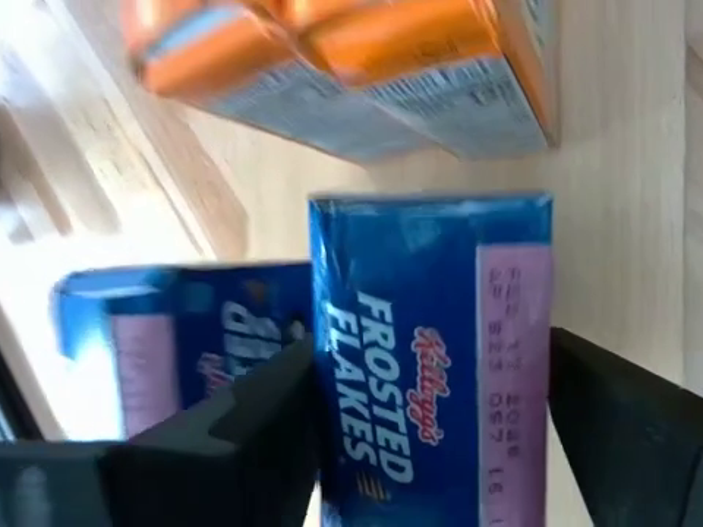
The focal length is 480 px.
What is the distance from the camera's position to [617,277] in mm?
207

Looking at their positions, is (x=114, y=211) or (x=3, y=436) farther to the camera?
(x=3, y=436)

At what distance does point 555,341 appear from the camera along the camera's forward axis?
0.095m

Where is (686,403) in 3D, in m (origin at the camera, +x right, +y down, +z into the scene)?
(0.050, 0.021, 0.065)

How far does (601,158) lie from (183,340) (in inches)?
7.54

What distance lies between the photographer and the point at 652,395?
0.068m

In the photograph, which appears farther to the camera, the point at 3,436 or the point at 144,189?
the point at 3,436

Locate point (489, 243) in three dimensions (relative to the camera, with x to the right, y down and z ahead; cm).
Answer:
(2.2, -0.3, 7.4)

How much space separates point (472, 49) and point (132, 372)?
99 millimetres

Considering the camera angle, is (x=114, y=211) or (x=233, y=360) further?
(x=114, y=211)

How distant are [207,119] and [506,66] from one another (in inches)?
10.35

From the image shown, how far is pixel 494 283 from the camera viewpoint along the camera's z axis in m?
0.074

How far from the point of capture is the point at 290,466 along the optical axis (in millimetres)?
75

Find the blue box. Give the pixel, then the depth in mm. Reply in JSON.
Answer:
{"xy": [428, 352], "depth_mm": 77}

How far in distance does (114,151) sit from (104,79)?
0.054m

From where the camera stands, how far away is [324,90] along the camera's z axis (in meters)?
0.122

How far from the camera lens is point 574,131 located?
0.690ft

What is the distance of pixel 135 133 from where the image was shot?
0.356 metres
